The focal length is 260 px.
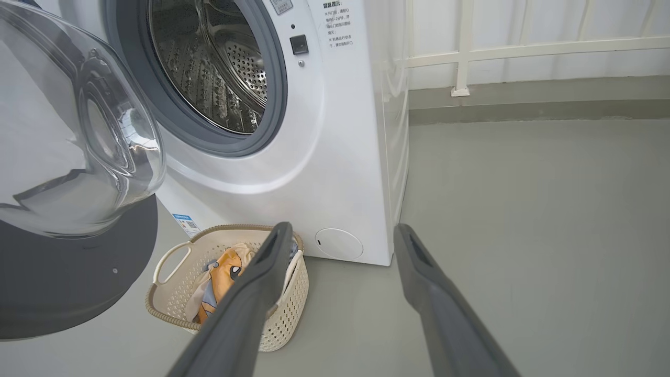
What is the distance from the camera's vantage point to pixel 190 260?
571mm

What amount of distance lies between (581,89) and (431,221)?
881 mm

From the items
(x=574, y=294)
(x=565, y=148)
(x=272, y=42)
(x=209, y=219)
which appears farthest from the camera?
(x=565, y=148)

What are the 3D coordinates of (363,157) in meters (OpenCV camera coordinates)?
(0.045, -0.044, 0.401)

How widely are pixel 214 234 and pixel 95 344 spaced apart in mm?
365

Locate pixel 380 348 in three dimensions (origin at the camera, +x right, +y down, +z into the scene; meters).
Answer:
(0.082, 0.284, 0.453)

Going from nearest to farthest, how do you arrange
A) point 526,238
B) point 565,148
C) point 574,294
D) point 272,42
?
point 272,42 < point 574,294 < point 526,238 < point 565,148

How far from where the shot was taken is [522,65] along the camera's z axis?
1.060m

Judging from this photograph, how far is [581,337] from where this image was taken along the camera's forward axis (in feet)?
1.313

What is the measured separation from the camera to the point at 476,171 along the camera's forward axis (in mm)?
799

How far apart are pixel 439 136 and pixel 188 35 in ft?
2.879

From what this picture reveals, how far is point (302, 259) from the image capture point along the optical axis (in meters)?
0.498

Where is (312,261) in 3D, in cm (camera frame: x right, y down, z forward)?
(-5.2, 18.1, 63.3)

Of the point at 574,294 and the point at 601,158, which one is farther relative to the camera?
the point at 601,158

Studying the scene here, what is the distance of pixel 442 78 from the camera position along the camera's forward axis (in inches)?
43.98

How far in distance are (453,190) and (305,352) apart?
0.563 m

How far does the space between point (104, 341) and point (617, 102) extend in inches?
65.39

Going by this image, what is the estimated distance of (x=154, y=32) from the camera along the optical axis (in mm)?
481

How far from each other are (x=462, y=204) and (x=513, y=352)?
1.202 ft

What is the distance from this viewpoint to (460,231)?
0.625 m

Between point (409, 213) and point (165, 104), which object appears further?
point (409, 213)

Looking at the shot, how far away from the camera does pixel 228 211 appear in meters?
0.604

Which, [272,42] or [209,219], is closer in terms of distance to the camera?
[272,42]
